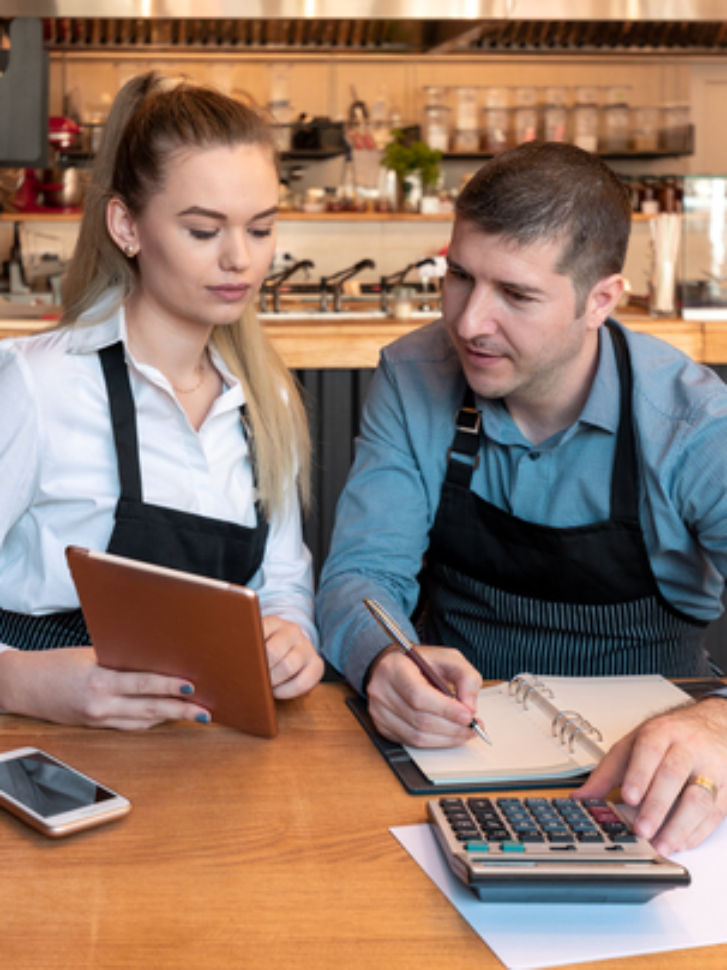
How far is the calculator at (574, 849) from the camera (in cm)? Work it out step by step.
Edges: (447, 866), (683, 866)
True size ≈ 16.1 cm
Size in pixels = 683 - 447 = 236 px
Focal length ≈ 1330 px
Distance from the camera = focal length × true size / size in pixels = 1330 × 16.1 / 236 = 90.7 cm
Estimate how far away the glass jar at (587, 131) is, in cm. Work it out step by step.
Edges: (589, 103), (588, 151)
True size ≈ 24.4 cm
Size in pixels = √((589 - 588)² + (151 - 103)²) = 48 px
Distance from the camera = focal length × true size / size in pixels = 1330 × 24.4 / 48 = 676.1 cm
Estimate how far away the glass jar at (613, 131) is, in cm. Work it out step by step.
Edges: (614, 104), (614, 153)
True size ≈ 25.3 cm
Size in pixels = 153 - 104 = 49 px
Distance from the camera = focal length × true size / size in pixels = 1330 × 25.3 / 49 = 686.7 cm
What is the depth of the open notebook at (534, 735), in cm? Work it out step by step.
Edges: (405, 751), (689, 698)
True size ≈ 27.1 cm
Size in pixels = √((689 - 405)² + (751 - 698)²) = 289 px
Distance from the camera = focal length × true size / size in pixels = 1330 × 27.1 / 289 = 124.7 cm
